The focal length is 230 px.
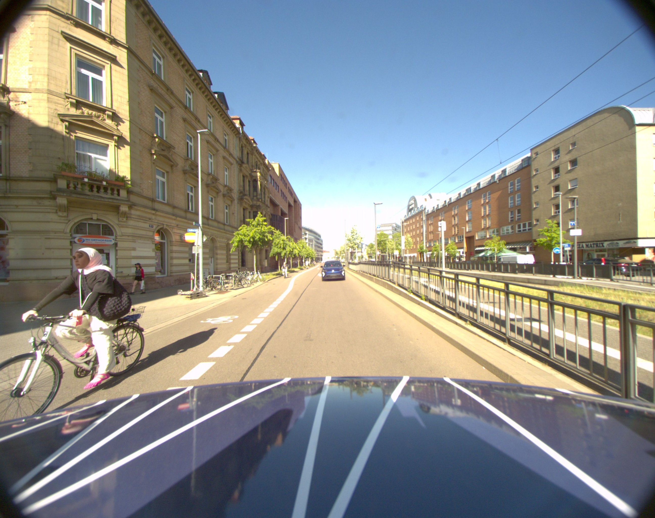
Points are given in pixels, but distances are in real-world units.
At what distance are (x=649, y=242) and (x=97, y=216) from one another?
4850cm

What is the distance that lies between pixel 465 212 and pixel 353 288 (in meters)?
58.3

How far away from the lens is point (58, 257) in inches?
398

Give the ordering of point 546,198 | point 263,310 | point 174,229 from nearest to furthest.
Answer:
point 263,310 < point 174,229 < point 546,198

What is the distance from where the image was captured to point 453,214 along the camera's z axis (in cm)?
6413

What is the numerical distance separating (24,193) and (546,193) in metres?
54.0

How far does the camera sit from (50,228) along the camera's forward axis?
32.6 feet

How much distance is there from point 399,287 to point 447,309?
143 inches

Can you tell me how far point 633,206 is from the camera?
25.4 m

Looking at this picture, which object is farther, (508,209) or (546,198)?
(508,209)

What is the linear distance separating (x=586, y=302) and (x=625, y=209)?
32029 mm

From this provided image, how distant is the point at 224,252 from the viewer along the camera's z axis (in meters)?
22.2

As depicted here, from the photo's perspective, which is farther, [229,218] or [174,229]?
[229,218]

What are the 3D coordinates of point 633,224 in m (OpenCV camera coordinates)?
(33.73, -4.13, 25.48)

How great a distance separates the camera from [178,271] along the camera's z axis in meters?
15.6

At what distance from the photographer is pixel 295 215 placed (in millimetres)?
71541

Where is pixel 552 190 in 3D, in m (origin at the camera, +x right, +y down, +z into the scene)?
(33.77, -10.77, 34.69)

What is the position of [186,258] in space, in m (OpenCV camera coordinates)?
(-10.14, -0.21, 16.42)

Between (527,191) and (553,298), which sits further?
(527,191)

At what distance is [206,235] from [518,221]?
50.5 m

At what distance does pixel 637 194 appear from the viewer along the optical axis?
25214 millimetres

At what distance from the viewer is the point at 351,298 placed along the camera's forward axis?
9.81 meters

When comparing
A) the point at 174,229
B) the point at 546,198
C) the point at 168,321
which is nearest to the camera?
the point at 168,321
